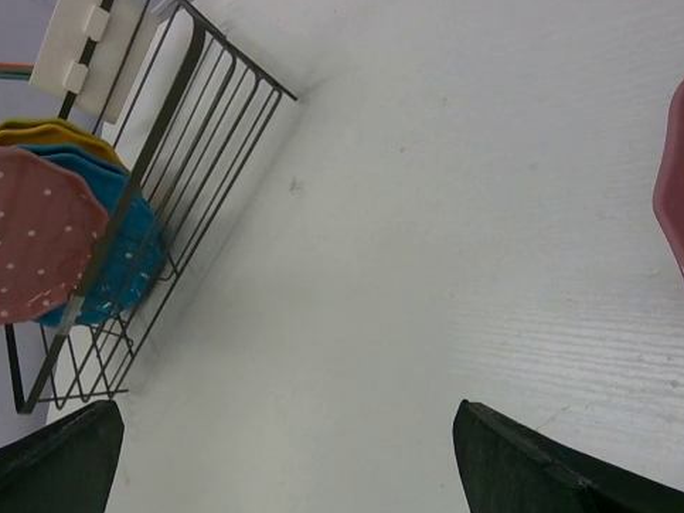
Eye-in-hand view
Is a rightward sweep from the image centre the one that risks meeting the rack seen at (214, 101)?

no

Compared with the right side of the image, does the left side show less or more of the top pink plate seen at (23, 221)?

more

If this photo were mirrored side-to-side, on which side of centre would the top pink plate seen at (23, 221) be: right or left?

right

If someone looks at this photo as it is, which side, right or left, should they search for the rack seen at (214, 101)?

left

